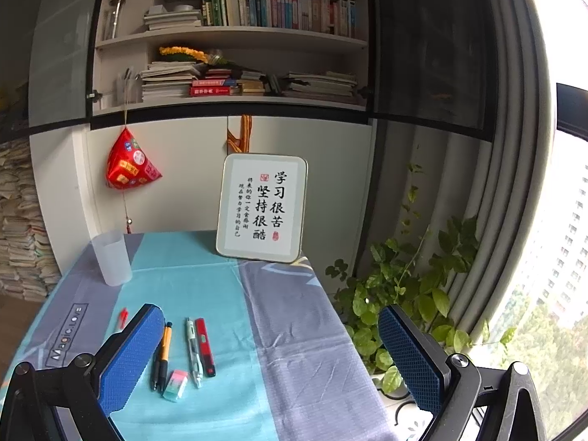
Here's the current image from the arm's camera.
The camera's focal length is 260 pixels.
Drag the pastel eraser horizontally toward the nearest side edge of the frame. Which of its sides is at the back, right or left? right
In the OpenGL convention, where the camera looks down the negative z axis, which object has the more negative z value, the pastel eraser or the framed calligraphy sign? the framed calligraphy sign
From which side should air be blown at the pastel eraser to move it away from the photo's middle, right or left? right
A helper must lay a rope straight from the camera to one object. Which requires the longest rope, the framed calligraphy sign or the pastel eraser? the framed calligraphy sign
